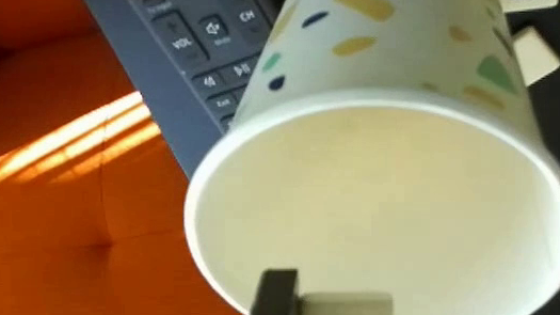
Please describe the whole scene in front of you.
A pale cup with yellow, green and navy flecks fills much of the view, its open rim facing the camera. Behind it is a dark device with buttons such as VOL and CH, and some white pieces are partly visible at the upper right. On the left is an orange padded surface with bright streaks of light across it.
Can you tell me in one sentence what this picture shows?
It shows a close-up of an open paper cup with a colourful speckled pattern, in front of a dark device with buttons and an orange surface.
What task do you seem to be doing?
Probably gripping or moving a paper cup
Would you say the point at (316, 209) or the point at (243, 28) is farther from the camera? Answer in a sentence.
Comparing the point at (243, 28) and the point at (316, 209), the more distant object is the point at (243, 28).
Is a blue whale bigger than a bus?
Yes, an adult blue whale is bigger than a typical bus.
The black remote at (208, 12) to the point at (307, 28), how far? Answer in a sentence.
The real-world distance between the black remote at (208, 12) and the point at (307, 28) is approximately 8.2 cm.
From this vantage point, how far off is the paper cup at (377, 38)? Answer in a sentence.
The camera sees the paper cup at (377, 38) at a depth of 16.3 cm.
Could you check if the black remote at (208, 12) is closer to the camera than 17 cm?
nope
